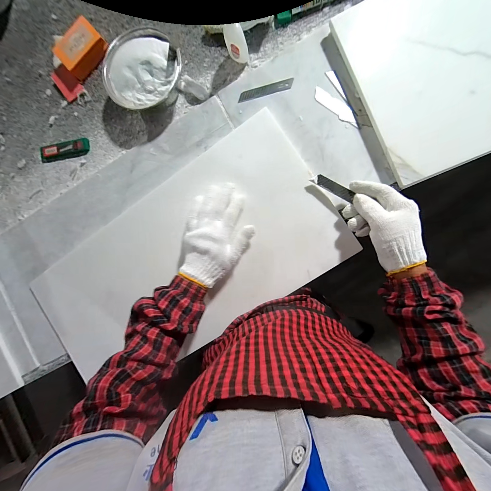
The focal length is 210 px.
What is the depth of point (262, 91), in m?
0.390
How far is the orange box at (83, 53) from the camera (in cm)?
42.5
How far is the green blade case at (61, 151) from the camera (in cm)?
45.0
